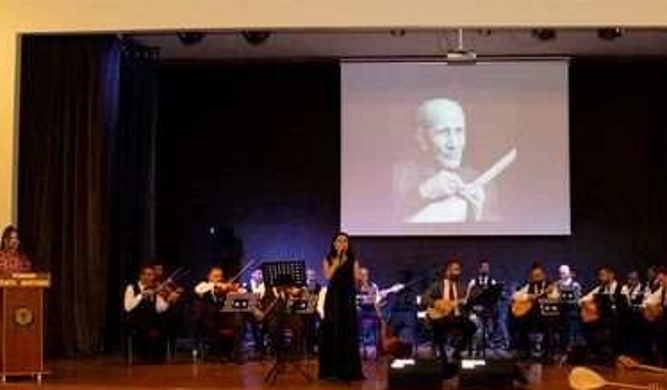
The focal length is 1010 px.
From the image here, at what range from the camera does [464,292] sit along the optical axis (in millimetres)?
12667

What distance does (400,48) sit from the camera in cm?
1594

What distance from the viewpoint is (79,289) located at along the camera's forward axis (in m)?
13.2

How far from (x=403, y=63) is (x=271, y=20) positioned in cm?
417

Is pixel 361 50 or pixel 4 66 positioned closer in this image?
pixel 4 66

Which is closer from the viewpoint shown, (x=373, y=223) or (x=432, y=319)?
(x=432, y=319)

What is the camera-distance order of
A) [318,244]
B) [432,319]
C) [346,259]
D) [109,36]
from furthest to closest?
1. [318,244]
2. [109,36]
3. [432,319]
4. [346,259]

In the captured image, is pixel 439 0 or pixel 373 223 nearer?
pixel 439 0

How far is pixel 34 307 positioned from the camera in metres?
10.3

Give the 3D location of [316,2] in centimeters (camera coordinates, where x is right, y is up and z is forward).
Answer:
(-18, 217, 1158)

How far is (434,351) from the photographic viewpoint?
12.2m

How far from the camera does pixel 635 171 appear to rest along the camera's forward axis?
52.1 ft

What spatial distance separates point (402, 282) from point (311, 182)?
224cm

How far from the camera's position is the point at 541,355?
42.0 ft

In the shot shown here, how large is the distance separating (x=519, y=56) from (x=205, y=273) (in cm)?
610

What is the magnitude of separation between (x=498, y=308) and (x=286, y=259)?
3.49m

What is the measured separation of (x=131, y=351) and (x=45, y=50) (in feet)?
13.0

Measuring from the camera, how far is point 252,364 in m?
12.2

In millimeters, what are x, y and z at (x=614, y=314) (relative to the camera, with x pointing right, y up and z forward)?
(3604, -1531, 12703)

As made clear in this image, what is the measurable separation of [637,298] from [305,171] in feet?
19.5

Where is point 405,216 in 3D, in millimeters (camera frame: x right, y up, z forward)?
(1090, -323, 15189)

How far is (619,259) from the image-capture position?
51.4 ft

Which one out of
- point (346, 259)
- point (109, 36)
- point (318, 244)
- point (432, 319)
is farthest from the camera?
point (318, 244)
